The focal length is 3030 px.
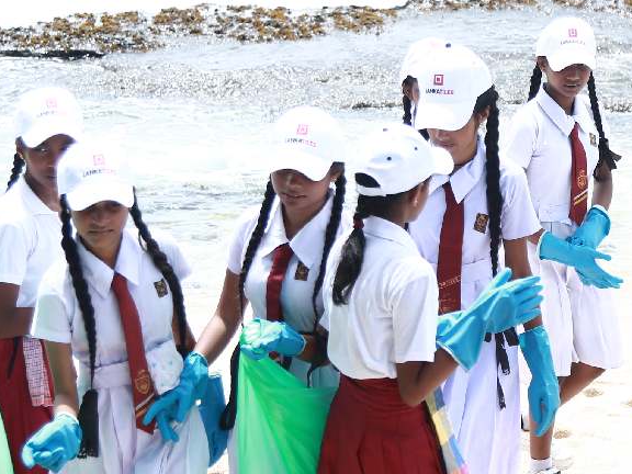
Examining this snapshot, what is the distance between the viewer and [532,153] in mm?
10668

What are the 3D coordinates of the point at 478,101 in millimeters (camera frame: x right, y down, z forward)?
(494, -411, 9175)

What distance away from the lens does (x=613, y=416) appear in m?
13.5

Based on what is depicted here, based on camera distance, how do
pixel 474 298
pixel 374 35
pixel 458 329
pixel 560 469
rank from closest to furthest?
1. pixel 458 329
2. pixel 474 298
3. pixel 560 469
4. pixel 374 35

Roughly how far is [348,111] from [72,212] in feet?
68.1

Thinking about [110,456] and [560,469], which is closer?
[110,456]

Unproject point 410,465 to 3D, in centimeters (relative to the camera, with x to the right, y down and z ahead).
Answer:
(24, 57, 750)

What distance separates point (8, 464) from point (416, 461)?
115cm

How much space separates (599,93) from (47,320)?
74.5 feet

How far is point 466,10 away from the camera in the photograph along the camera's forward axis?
3843 centimetres

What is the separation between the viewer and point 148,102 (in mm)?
30010

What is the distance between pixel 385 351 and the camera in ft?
24.1

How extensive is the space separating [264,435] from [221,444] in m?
0.54

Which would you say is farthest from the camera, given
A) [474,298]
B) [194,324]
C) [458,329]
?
[194,324]

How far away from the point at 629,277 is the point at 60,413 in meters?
11.8

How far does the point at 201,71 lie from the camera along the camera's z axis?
107 ft

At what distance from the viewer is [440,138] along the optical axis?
30.2 feet

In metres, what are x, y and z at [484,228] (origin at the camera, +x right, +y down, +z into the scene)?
(0.52, -0.03, 9.44)

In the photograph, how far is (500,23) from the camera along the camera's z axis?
121 feet

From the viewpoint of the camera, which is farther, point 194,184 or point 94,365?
point 194,184

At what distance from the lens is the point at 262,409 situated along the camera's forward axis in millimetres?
7837

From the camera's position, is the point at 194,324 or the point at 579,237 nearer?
the point at 579,237

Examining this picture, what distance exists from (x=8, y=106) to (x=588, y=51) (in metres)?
19.3
